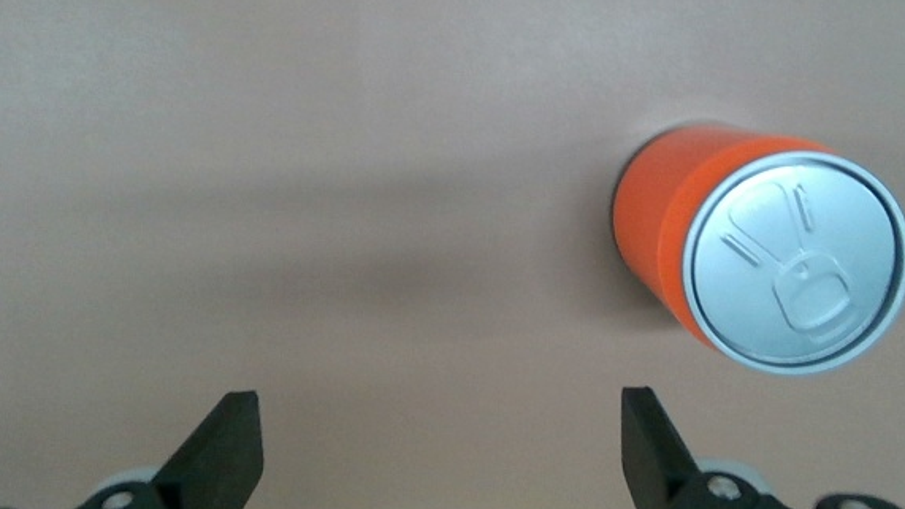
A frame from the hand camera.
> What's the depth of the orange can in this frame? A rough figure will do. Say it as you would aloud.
seventeen inches
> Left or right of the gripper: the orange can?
right
